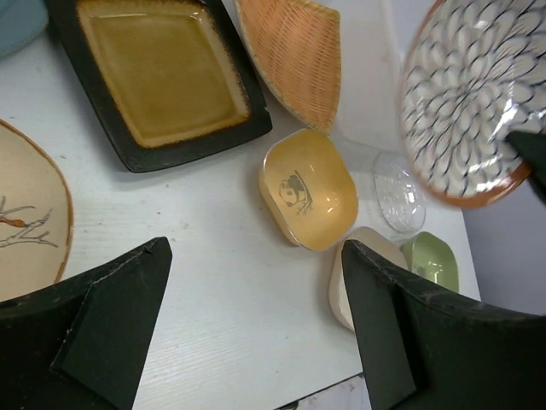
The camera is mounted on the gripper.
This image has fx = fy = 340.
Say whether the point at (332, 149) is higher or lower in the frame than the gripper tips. higher
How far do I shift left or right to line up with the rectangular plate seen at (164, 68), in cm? left: 10.6 cm
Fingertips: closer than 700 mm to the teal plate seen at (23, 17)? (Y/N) Y
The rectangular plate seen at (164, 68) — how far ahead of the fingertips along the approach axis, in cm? around 25.9 cm
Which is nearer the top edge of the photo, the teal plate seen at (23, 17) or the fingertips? the teal plate seen at (23, 17)
